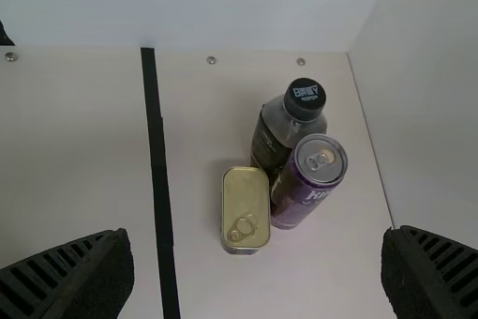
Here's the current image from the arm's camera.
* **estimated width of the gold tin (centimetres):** 5.6
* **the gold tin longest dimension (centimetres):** 10.3
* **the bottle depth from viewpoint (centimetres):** 38.1
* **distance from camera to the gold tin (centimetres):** 43.3
